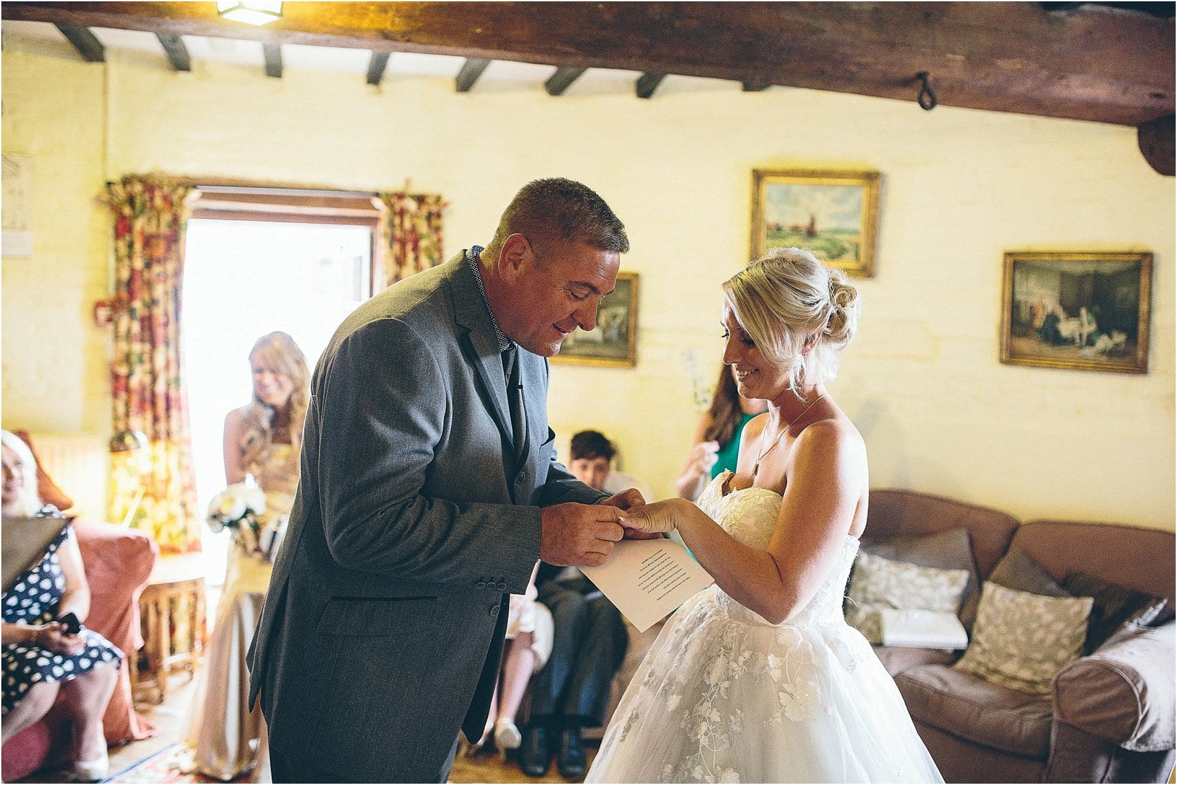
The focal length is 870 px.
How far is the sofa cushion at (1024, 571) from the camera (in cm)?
394.3
